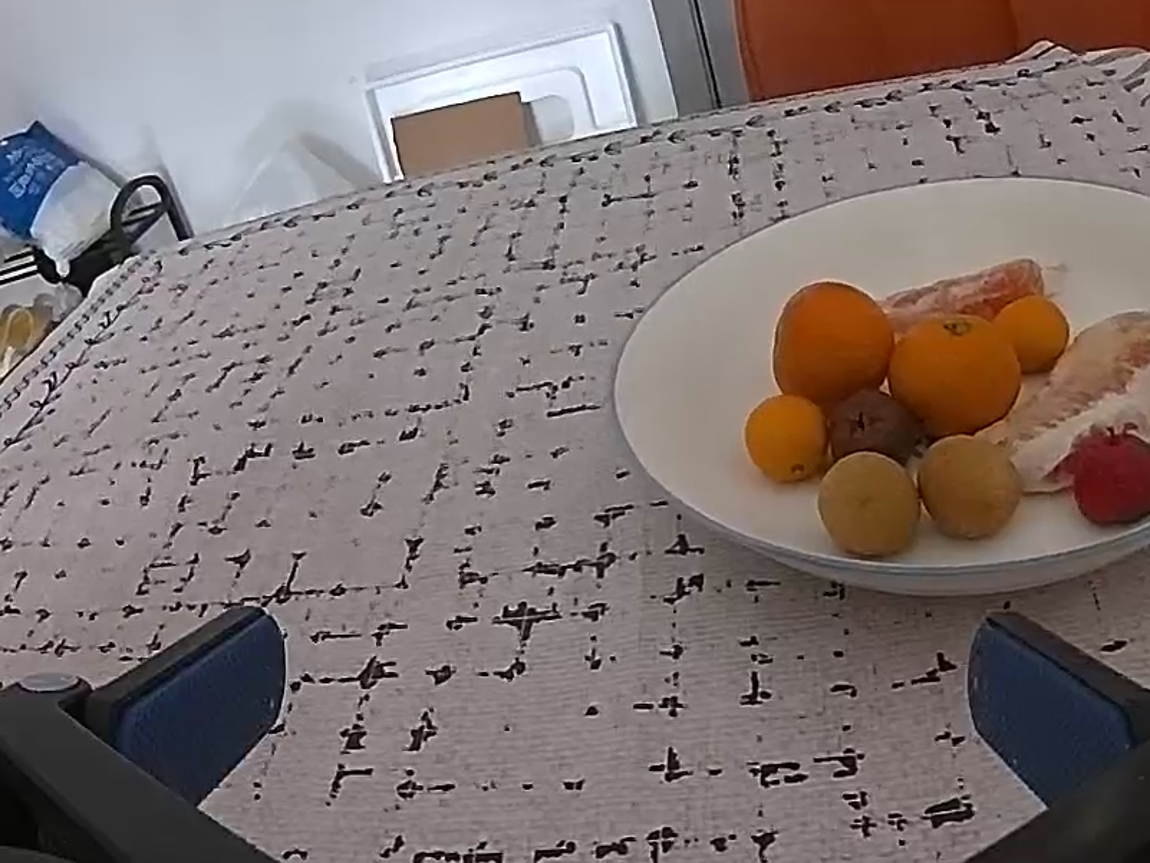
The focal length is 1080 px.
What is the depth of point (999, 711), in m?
0.114
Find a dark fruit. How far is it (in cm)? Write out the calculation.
Position in the image: (873, 420)
Endpoints: (828, 422), (920, 428)
Apparent size = √((920 - 828)² + (428 - 422)²) = 92 px
Actual size ≈ 2.6 cm
Depth = focal length · actual size / apparent size = 1080 · 2.6 / 92 = 30.5 cm
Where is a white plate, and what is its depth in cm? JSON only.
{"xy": [698, 362], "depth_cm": 34.4}
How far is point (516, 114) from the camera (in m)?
1.828
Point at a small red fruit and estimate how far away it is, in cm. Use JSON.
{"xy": [1120, 473], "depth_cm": 25.3}
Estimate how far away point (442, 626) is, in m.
0.302
